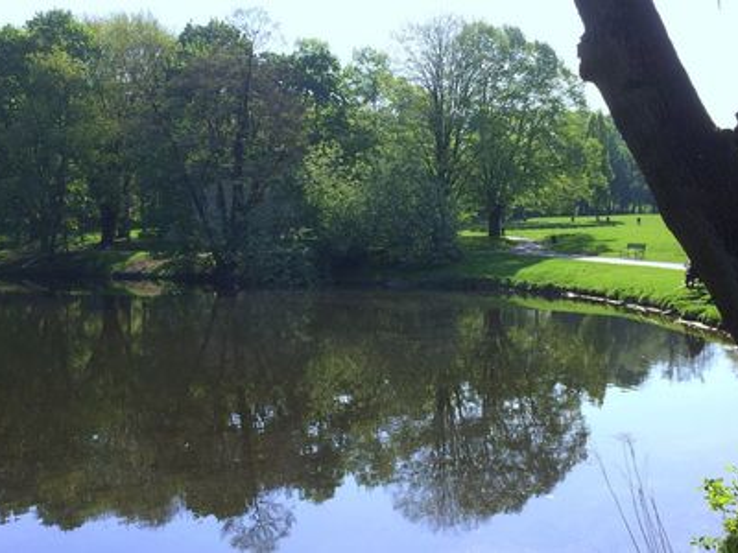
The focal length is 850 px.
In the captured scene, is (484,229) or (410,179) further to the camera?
(484,229)

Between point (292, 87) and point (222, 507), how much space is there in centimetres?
3885

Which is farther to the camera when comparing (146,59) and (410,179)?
(146,59)

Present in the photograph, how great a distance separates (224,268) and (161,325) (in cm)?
1485

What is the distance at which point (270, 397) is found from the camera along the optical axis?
60.5 feet

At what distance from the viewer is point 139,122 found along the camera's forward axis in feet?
145

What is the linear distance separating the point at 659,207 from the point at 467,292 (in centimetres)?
3603

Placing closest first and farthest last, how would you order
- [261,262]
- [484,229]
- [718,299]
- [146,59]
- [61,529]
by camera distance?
1. [718,299]
2. [61,529]
3. [261,262]
4. [146,59]
5. [484,229]

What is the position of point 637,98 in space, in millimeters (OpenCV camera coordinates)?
(1229, -815, 3893)

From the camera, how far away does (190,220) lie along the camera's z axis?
46.4m

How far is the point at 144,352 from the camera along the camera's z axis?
24.0 meters

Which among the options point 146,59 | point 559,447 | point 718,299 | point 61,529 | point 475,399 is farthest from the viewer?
point 146,59

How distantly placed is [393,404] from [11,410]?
25.3 ft

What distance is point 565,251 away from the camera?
157 ft

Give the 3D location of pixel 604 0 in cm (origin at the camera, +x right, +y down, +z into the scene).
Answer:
(109, -127, 393)

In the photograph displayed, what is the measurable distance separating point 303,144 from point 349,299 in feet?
37.0

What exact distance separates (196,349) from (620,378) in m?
11.7

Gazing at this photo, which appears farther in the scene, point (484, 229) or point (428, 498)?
point (484, 229)

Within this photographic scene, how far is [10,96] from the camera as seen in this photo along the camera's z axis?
180 ft

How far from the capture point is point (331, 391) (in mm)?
18892

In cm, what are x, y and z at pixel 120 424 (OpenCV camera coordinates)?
(-464, 278, 1608)

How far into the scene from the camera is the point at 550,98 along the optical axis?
5079 cm

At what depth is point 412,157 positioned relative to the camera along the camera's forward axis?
4522cm
